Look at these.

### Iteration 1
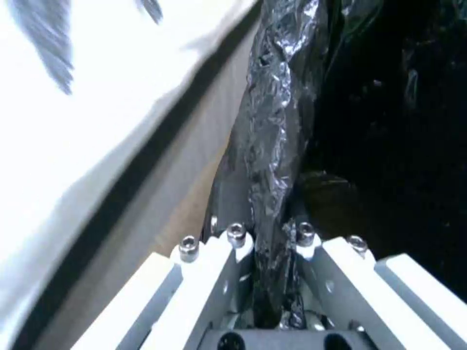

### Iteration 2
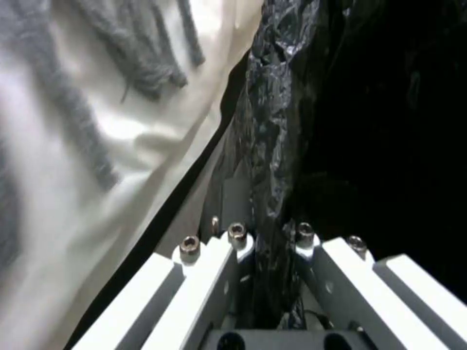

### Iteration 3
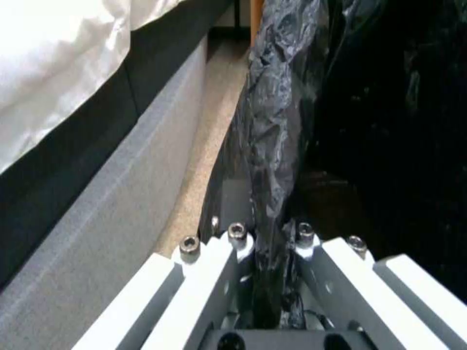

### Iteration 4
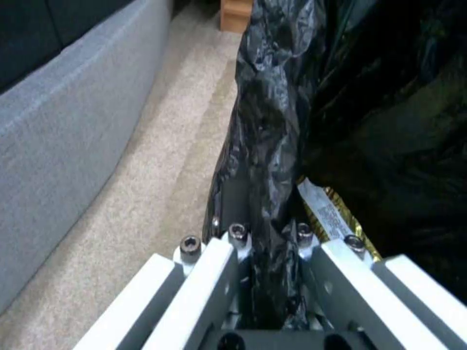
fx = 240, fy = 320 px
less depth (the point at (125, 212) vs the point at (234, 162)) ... The point at (234, 162)
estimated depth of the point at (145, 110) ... 23.9 in
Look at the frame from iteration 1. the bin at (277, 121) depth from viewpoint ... 3.9 in
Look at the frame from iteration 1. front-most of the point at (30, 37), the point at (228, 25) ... The point at (30, 37)
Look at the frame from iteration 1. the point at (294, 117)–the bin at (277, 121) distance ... 0.3 in
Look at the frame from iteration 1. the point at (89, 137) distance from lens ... 6.7 in
